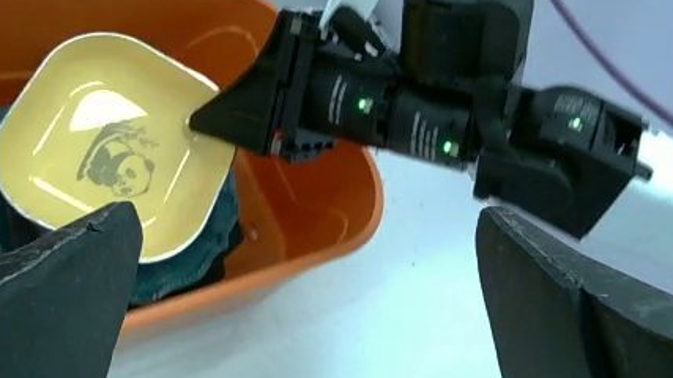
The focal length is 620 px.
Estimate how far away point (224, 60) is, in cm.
61.9
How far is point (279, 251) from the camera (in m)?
0.609
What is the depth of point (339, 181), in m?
0.557
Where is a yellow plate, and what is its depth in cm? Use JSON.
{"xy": [95, 134], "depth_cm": 45.2}
